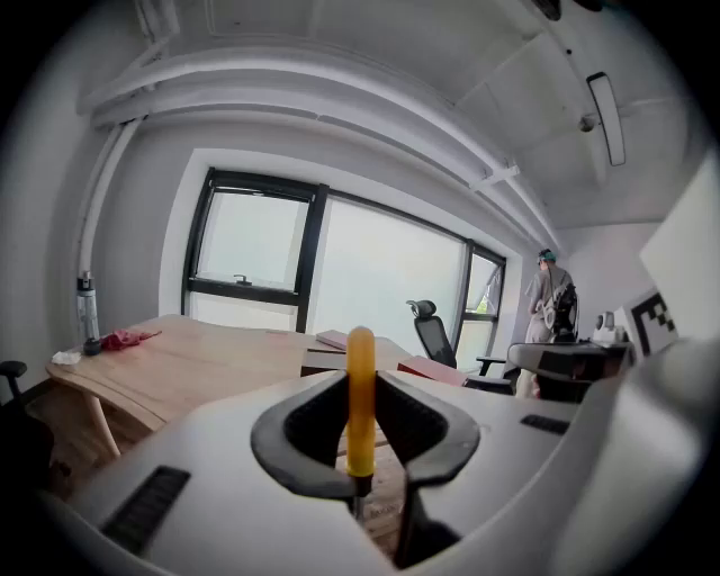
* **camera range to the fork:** Not in frame
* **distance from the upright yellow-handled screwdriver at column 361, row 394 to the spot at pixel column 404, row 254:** 158 cm
